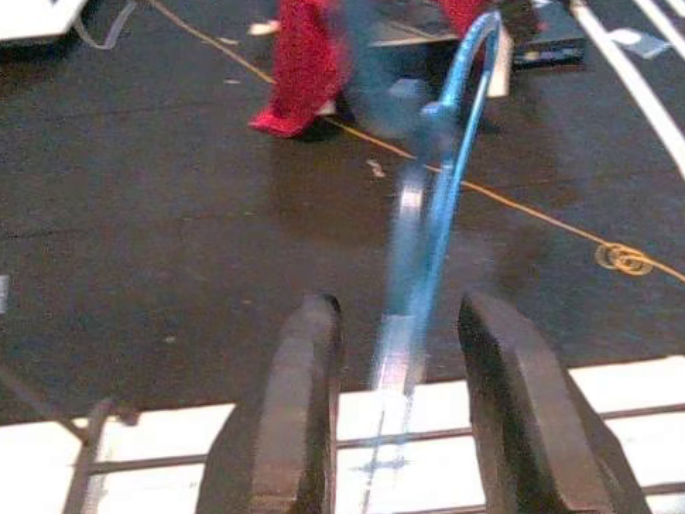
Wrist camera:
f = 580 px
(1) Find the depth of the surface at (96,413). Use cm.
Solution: Approximately 86.9 centimetres.
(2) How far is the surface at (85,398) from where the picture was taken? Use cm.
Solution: Roughly 101.4 centimetres.
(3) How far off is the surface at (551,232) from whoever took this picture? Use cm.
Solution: Roughly 113.0 centimetres from the viewpoint.
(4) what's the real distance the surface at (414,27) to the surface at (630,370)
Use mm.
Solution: Best guess: 865 millimetres.
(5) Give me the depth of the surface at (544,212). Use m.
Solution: 1.163 metres, roughly.
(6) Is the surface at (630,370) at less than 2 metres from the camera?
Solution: yes
